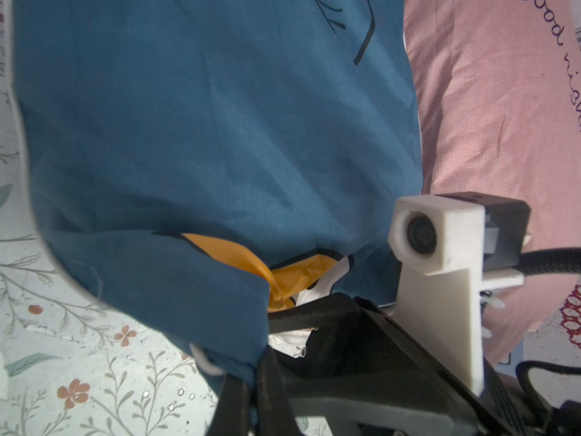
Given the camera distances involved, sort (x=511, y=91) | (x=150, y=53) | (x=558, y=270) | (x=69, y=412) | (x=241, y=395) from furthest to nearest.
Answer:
(x=511, y=91)
(x=69, y=412)
(x=150, y=53)
(x=558, y=270)
(x=241, y=395)

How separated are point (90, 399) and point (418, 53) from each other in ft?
1.476

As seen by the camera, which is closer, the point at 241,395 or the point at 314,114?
the point at 241,395

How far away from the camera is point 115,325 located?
18.0 centimetres

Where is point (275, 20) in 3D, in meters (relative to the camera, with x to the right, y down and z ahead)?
(-0.012, -0.141, 0.188)

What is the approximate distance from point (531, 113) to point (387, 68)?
0.189 metres

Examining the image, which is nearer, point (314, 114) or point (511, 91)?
point (314, 114)

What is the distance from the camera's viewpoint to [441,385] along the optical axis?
0.351 ft

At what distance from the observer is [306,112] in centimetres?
20.1

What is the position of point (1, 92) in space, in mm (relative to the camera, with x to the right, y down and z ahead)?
(-193, -79, 145)

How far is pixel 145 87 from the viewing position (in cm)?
13.5

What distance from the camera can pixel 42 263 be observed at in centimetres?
15.6

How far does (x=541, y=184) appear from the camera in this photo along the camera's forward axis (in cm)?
31.4

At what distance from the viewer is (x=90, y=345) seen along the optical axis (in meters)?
0.171

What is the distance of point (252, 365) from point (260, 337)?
0.010 metres

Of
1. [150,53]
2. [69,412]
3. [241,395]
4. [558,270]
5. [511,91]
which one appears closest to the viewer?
[241,395]

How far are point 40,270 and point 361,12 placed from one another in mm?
331

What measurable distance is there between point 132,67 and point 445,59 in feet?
1.062

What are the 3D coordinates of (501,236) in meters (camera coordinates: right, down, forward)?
(0.082, 0.007, 0.106)

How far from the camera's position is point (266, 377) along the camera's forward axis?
2.95 inches

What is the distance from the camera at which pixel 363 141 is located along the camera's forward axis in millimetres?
225

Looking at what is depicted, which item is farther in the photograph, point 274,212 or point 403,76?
point 403,76
